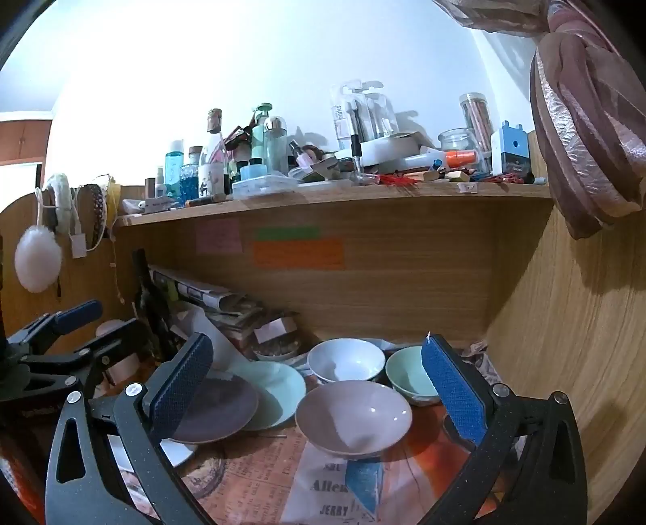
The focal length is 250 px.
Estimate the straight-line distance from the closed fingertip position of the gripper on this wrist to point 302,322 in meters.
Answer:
0.441

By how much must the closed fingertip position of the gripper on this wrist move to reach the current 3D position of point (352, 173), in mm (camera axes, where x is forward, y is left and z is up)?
(138, -40, 143)

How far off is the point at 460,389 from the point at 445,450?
29.1cm

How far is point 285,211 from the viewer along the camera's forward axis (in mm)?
513

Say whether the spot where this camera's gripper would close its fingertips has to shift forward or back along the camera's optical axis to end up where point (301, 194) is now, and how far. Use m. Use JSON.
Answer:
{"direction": "forward", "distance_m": 0.147}

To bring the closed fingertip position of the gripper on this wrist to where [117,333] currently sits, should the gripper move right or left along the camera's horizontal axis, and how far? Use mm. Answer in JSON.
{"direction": "left", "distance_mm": 115}

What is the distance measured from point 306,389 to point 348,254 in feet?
0.900

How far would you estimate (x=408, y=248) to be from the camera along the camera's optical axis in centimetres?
45.9

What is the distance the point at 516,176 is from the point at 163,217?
0.500 m

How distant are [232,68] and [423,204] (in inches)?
23.16

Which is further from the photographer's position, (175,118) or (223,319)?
(175,118)

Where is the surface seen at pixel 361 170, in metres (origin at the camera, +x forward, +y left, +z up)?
(0.266, -0.051, 0.110)

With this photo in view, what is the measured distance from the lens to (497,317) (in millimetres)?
376

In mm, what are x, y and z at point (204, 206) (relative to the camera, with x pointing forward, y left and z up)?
(313, 154, 84)

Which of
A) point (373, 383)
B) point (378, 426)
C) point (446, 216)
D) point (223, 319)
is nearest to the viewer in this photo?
point (378, 426)

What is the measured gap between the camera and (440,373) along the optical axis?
0.282 ft

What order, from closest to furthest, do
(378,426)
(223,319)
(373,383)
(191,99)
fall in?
(378,426), (373,383), (223,319), (191,99)

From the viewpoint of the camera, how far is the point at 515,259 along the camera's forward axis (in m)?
0.309

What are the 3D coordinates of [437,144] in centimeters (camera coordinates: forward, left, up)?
(40.8, -23.9, 24.3)

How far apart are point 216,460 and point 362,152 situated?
443 millimetres

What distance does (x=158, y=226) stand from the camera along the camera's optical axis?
1.802 feet

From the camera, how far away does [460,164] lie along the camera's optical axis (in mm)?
248

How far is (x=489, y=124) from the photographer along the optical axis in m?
0.297

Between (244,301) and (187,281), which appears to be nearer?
(187,281)

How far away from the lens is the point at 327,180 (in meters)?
0.272

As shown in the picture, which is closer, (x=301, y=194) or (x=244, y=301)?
(x=301, y=194)

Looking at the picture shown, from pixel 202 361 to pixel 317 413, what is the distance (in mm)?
299
